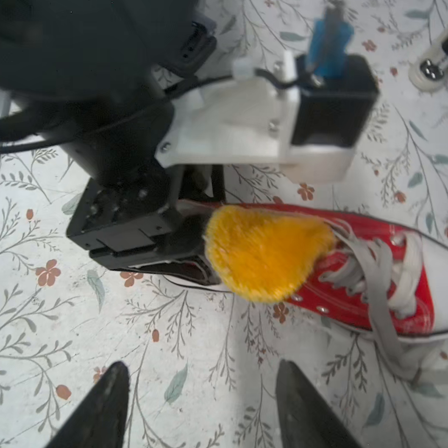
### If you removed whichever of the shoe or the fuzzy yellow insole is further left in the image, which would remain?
the shoe

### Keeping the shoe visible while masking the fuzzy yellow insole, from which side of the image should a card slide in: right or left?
left

